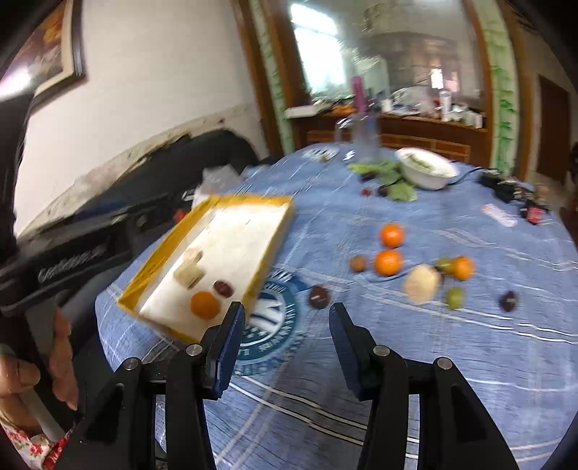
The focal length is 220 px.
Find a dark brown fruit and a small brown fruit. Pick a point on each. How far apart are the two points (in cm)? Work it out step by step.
Dark brown fruit: pixel (319, 297), depth ≈ 23.8 cm
Small brown fruit: pixel (358, 263), depth ≈ 26.1 cm
Offset across the image ≈ 6.2 cm
Depth offset = 26.1 - 23.8 = 2.3 cm
Straight-line distance = √(offset across the image² + depth offset²) = √(6.2² + 2.3²) = 6.6 cm
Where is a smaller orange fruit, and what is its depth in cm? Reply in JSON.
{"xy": [462, 267], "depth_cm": 21.1}
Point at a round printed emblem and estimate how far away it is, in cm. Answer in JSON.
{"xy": [275, 325], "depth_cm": 23.6}
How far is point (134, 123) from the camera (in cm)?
92.6
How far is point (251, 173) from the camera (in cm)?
113.5
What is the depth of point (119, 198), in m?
0.833
